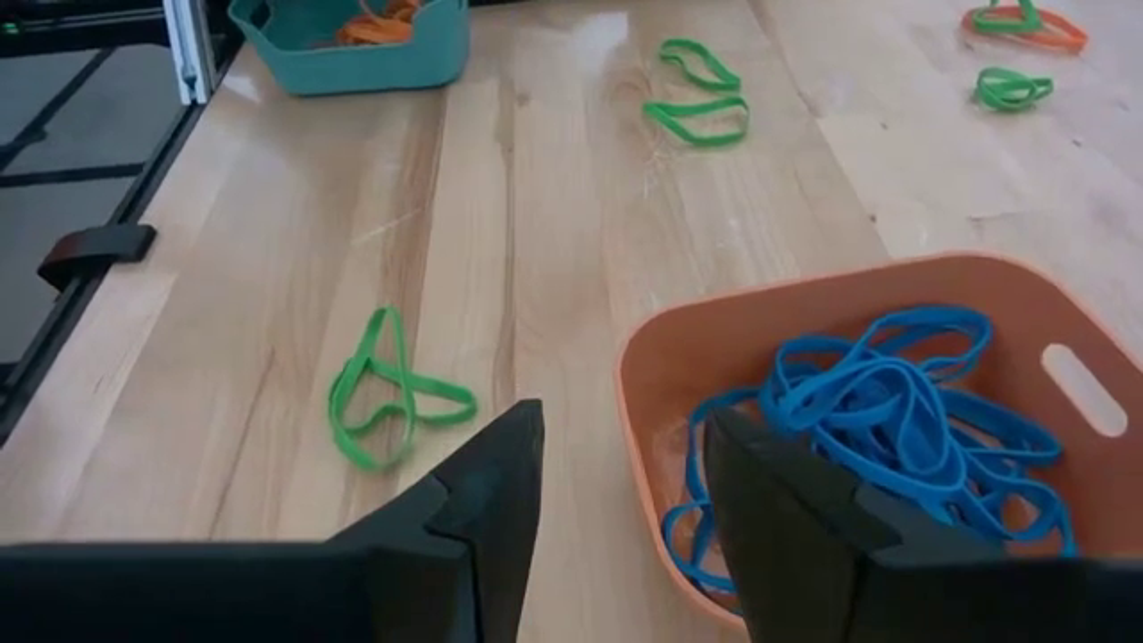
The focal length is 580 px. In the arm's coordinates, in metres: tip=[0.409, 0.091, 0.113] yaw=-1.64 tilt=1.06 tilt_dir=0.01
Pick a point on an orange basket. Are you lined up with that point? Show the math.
Orange basket: pixel (704, 358)
Going straight down, the gripper lands at: (646, 541)
Offset right in the image ≈ 0.027 m
Offset up in the image ≈ 0.074 m
Image right, in the arm's axes = (cos(yaw), sin(yaw)) = (cos(-1.64), sin(-1.64)) = (-0.069, -0.998)
Image up, in the arm's axes = (-sin(yaw), cos(yaw)) = (0.998, -0.069)
Move = offset right * image right + offset up * image up = 0.027 * (-0.069, -0.998) + 0.074 * (0.998, -0.069) = (0.072, -0.032) m
New position = tip + move = (0.409, 0.091) + (0.072, -0.032) = (0.481, 0.059) m
Distance to move = sqrt(0.072^2 + (-0.032)^2) = 0.079 m
Lined up (within 0.02 m)? 0.079 >= 0.02, so no
